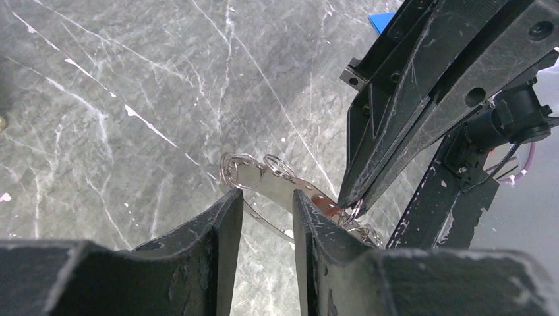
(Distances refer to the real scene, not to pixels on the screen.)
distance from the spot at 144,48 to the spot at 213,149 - 20.2 centimeters.
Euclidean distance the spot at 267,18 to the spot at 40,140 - 40.7 centimeters.
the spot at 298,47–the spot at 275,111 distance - 14.6 centimeters.
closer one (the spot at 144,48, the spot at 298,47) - The spot at 144,48.
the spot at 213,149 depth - 41.9 centimeters.
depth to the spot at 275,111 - 46.3 centimeters.
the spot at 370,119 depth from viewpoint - 16.1 centimeters.
